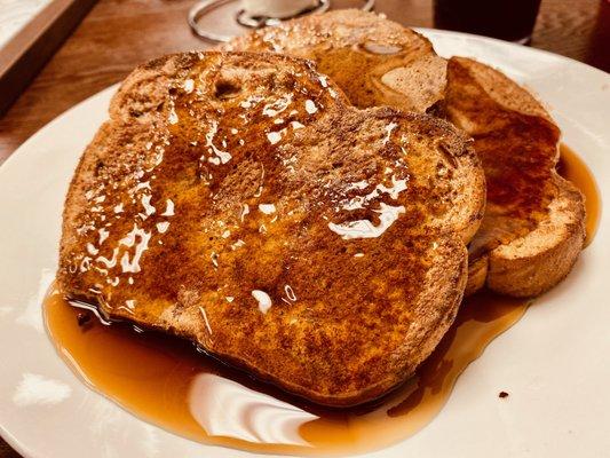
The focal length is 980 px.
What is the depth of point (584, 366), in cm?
24.9
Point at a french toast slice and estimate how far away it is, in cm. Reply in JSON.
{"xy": [274, 223], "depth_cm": 27.5}
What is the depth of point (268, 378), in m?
0.258
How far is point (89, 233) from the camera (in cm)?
29.0
